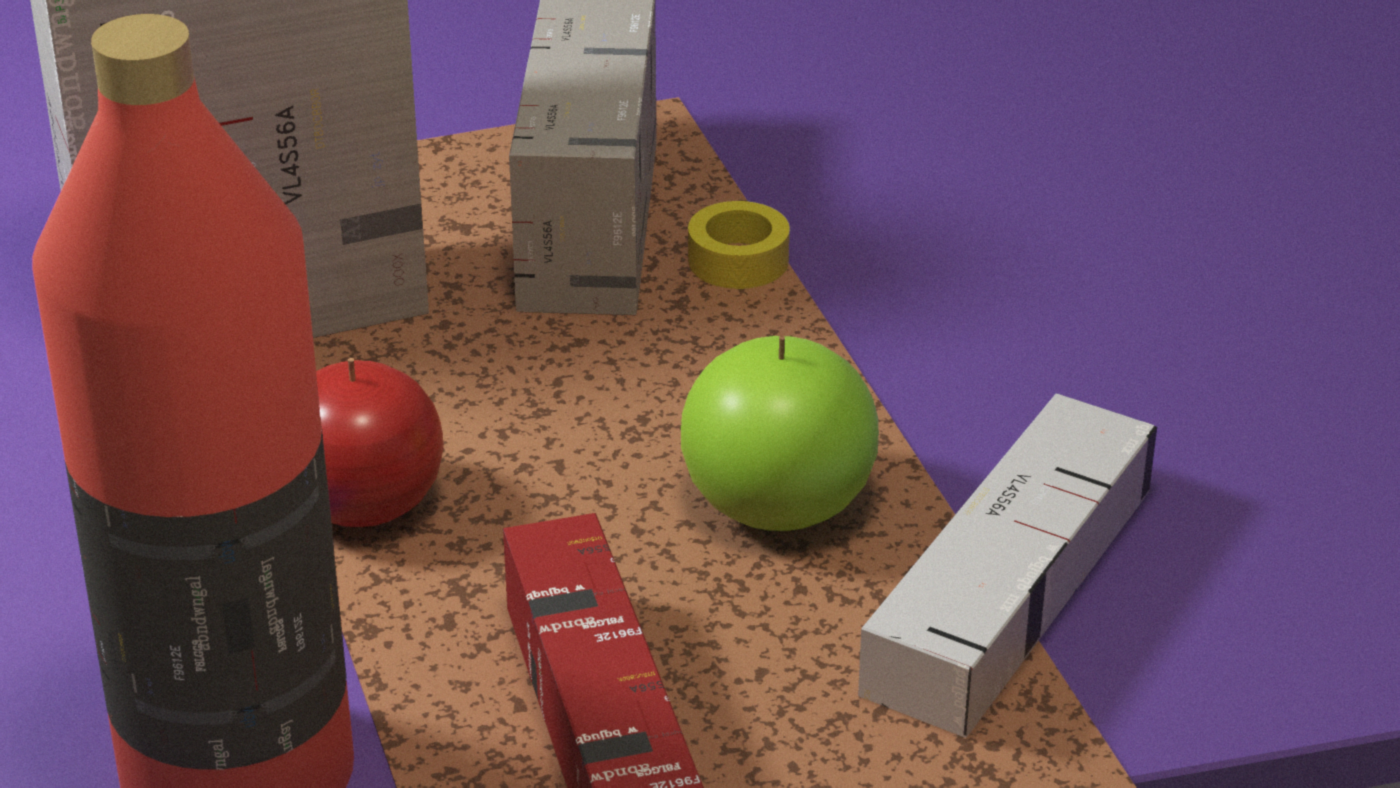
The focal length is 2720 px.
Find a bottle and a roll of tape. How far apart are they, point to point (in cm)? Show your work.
Bottle: at (193, 438), depth ≈ 88.5 cm
Roll of tape: at (738, 259), depth ≈ 128.1 cm
Difference across the image ≈ 19.9 cm
Depth difference = 128.1 - 88.5 = 39.6 cm
Distance = √(difference across the image² + depth difference²) = √(19.9² + 39.6²) = 44.3 cm
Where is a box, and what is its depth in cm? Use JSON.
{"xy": [584, 157], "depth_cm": 122.2}
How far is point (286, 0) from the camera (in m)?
1.155
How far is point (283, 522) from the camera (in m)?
0.923
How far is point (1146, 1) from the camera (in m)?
1.532
